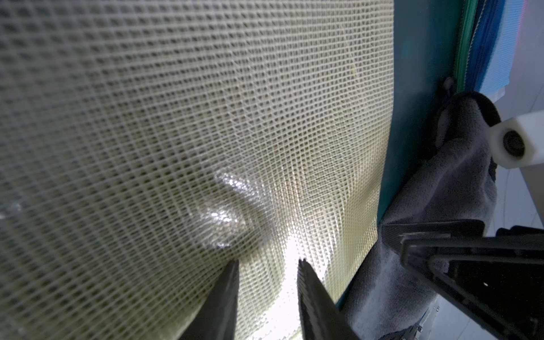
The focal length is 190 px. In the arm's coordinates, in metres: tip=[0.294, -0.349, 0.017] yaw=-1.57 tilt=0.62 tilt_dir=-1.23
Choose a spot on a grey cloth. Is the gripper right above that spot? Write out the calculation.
Grey cloth: pixel (450, 190)
Spot straight below the gripper: (262, 263)
Gap right in the image ≈ 0.207 m
Gap up in the image ≈ 0.000 m
Image right, in the arm's axes = (cos(yaw), sin(yaw)) = (cos(-1.57), sin(-1.57)) = (0.001, -1.000)
Image up, in the arm's axes = (-sin(yaw), cos(yaw)) = (1.000, 0.001)
Move = gap right · image right + gap up · image up = 0.207 · (0.001, -1.000) + 0.000 · (1.000, 0.001) = (0.000, -0.207) m
New position = tip + move = (0.294, -0.349) + (0.000, -0.207) = (0.294, -0.556) m
Distance to move = √(0.000² + (-0.207)²) = 0.207 m
Lined up (within 0.02 m)? 0.207 ≥ 0.02, so no
